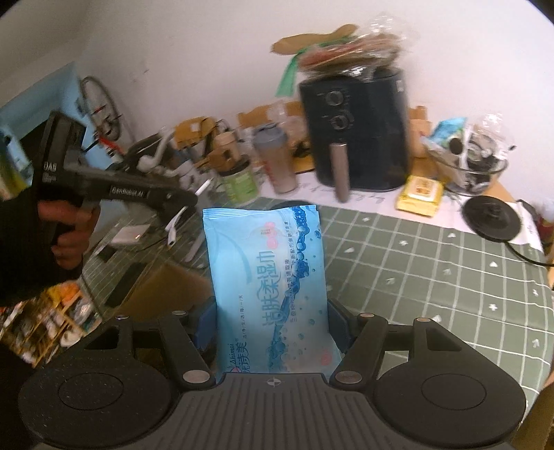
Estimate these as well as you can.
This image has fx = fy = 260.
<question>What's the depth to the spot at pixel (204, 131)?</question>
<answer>131.6 centimetres.</answer>
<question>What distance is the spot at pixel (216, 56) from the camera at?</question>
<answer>97.5 centimetres.</answer>
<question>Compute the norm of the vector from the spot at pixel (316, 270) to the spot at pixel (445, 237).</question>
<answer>43.0 centimetres.</answer>
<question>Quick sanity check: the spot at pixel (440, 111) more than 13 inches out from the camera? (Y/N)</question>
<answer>Y.</answer>
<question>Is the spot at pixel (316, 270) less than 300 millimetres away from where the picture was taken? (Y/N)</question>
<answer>Y.</answer>
